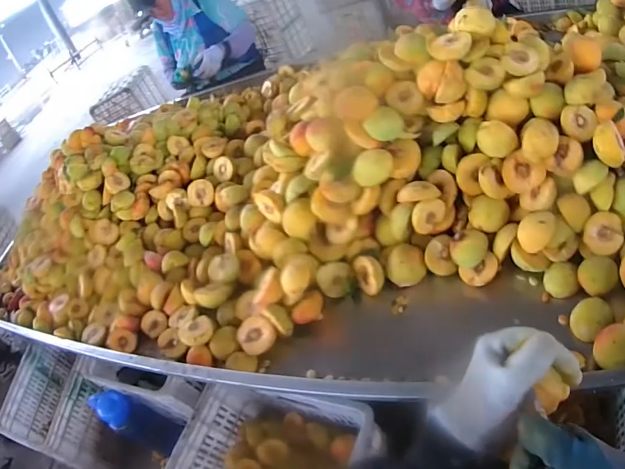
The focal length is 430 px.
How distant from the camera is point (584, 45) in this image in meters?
0.544

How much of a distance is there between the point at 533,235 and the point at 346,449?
0.505 metres

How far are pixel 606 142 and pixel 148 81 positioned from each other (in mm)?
2343

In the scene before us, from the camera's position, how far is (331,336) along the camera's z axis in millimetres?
655

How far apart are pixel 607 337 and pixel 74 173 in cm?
116.1

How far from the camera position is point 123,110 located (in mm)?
2172

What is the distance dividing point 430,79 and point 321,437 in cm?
67.3

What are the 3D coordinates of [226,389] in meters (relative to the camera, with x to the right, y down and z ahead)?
(-0.184, 0.327, 0.848)

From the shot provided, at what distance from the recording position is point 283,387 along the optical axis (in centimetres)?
57.8

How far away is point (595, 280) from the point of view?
475 millimetres

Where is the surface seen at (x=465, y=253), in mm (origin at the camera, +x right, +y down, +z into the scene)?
(219, 28, 585)

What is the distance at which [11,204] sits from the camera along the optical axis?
214.3cm

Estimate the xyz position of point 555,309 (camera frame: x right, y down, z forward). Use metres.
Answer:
(0.330, 0.108, 0.510)

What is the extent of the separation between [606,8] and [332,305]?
3.270ft

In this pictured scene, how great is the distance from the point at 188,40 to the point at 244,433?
147.3 cm

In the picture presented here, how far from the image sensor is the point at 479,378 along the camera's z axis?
341 millimetres

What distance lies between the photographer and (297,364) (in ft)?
2.074

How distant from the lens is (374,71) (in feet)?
2.077
